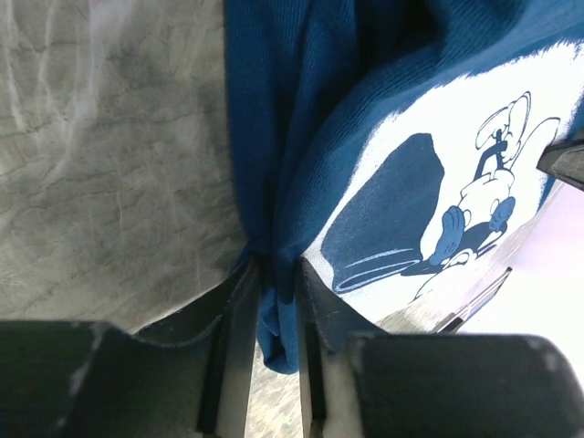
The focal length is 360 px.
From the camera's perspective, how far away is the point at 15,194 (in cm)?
8.2

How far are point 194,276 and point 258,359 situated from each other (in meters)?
0.10

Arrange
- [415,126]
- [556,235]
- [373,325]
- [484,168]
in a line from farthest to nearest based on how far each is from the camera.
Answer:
[556,235] → [484,168] → [415,126] → [373,325]

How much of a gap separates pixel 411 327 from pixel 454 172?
0.31 metres

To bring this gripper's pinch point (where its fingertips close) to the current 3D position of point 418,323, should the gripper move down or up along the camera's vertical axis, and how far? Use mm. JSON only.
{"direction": "down", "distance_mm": 108}

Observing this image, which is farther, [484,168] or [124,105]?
[484,168]

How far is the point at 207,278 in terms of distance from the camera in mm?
141

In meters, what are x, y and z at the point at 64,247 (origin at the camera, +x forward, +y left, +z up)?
(0.096, 0.062, -0.007)

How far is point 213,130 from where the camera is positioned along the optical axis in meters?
0.11

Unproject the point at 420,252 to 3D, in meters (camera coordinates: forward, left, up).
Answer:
(0.172, -0.063, -0.015)

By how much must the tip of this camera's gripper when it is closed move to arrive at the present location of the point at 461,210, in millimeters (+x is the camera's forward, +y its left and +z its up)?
(24, -89, 23)

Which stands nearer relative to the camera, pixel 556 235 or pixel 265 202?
pixel 265 202

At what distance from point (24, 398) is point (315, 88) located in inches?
3.77

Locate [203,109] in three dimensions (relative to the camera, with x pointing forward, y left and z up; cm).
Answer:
(10.0, 2.4, 3.2)

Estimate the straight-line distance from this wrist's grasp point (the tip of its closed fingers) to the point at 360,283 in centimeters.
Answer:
4.2

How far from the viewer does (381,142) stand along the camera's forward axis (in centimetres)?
11.7

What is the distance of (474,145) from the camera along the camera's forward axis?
6.07 inches

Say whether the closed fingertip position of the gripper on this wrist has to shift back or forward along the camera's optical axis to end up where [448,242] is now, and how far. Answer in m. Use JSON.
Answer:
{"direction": "forward", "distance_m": 0.031}

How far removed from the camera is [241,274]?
0.402 feet

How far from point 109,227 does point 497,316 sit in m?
0.86

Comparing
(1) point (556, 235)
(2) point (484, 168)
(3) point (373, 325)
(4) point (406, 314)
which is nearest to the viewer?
(3) point (373, 325)

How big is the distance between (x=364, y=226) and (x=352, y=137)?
48mm

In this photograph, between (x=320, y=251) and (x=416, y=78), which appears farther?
(x=320, y=251)

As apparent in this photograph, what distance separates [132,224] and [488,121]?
0.15 m

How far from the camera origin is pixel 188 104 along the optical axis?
3.80 inches

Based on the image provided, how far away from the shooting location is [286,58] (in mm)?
99

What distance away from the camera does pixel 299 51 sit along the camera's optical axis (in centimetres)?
9.8
